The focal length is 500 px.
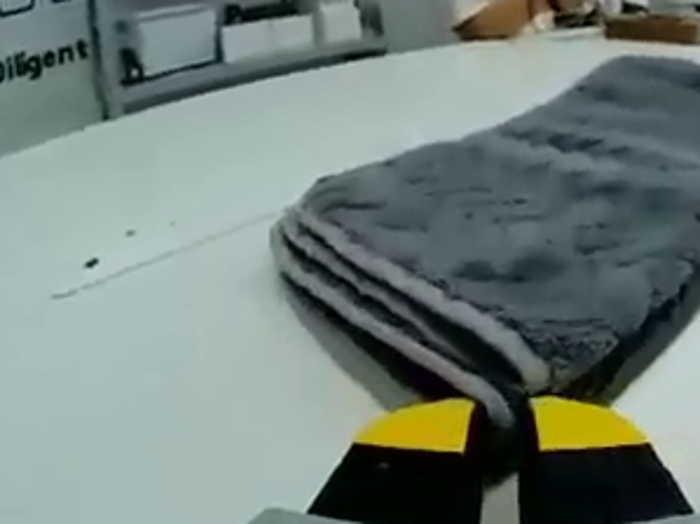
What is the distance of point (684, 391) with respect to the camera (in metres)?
0.114

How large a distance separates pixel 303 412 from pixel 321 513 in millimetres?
65

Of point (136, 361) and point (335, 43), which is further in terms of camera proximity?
point (335, 43)

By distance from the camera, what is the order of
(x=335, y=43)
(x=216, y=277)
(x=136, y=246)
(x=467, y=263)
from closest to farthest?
(x=467, y=263) → (x=216, y=277) → (x=136, y=246) → (x=335, y=43)

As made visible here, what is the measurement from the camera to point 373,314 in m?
0.154

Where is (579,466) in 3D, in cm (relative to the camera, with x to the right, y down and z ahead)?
(3.8, 3.9, 7.8)

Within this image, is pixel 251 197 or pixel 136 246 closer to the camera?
pixel 136 246

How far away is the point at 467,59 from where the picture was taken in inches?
31.78

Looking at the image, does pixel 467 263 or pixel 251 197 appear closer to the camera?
pixel 467 263

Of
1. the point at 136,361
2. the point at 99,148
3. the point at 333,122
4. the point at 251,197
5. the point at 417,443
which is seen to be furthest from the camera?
the point at 99,148

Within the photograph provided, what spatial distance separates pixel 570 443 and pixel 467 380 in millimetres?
35

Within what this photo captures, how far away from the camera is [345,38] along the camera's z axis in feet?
7.666

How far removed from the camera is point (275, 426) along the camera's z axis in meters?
0.141

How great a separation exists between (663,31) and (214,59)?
1826mm

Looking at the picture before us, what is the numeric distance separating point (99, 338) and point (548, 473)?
0.600 feet

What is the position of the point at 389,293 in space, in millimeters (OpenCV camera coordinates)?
(12, 10, 151)

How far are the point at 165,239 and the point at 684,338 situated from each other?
10.16 inches

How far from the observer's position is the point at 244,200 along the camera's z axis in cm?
31.4

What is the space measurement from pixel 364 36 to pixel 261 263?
2.224 meters

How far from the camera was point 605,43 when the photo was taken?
93.6cm

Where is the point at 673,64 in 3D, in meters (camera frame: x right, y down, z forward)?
(0.248, -0.152, 0.305)

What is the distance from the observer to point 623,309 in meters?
0.124

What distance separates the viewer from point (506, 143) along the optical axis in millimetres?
243
